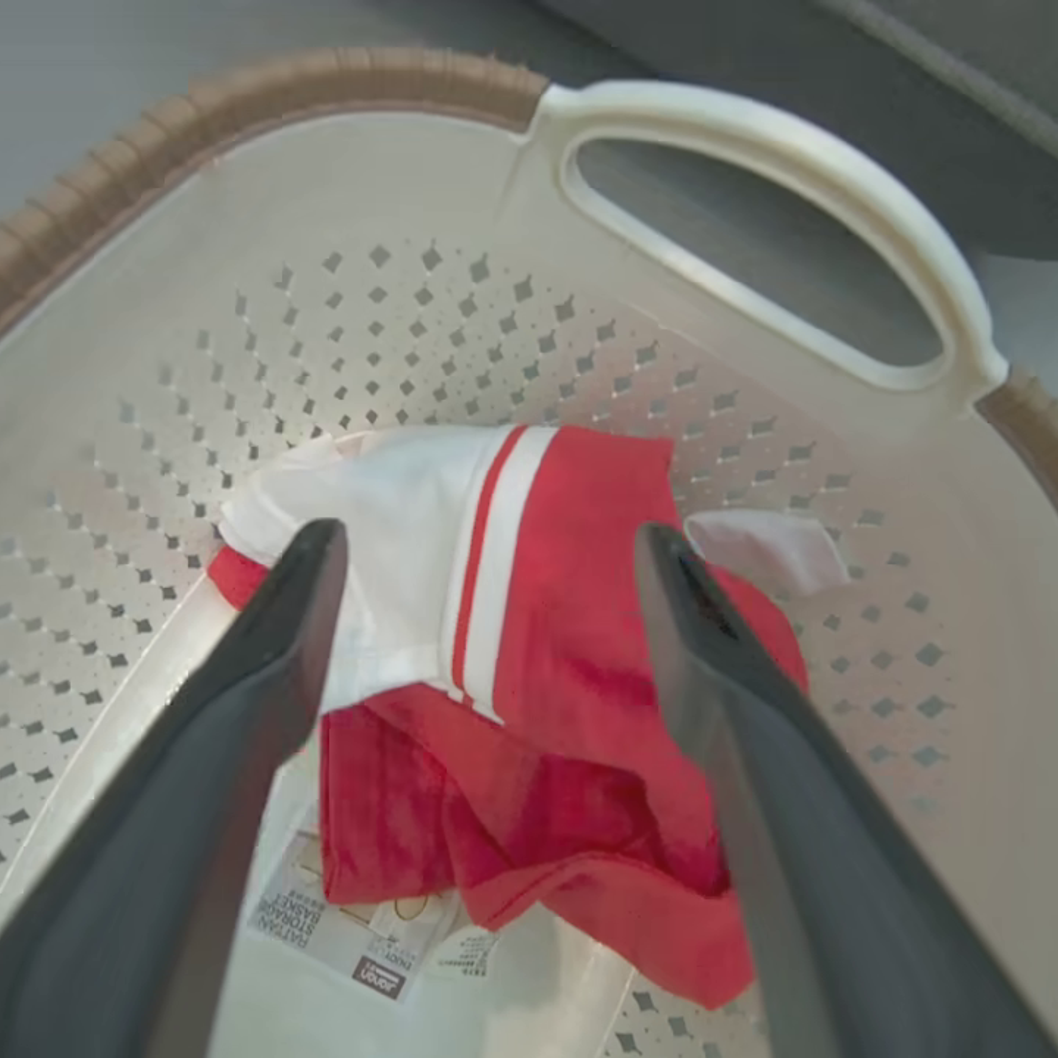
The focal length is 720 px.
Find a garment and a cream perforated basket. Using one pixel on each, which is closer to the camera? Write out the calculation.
Garment: at (512, 788), depth: about 20.7 cm
Cream perforated basket: at (329, 259), depth: about 17.7 cm
Compare the depths: 17.7 < 20.7
Closer: cream perforated basket
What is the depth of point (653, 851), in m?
0.177
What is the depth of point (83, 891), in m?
0.056
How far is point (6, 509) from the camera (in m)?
0.143
